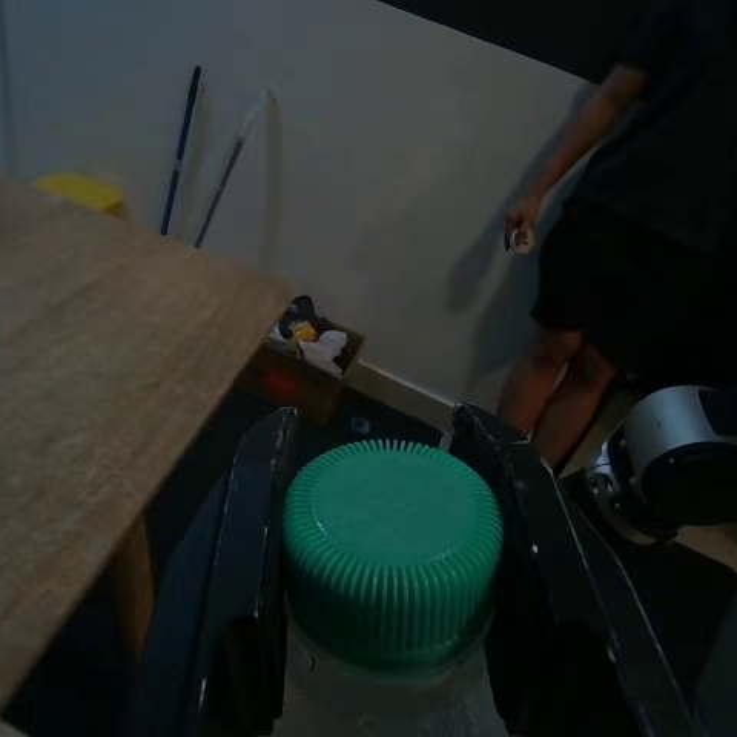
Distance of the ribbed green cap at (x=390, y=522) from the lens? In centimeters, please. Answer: about 7 centimeters
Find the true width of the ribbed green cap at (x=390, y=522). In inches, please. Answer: about 1 inch
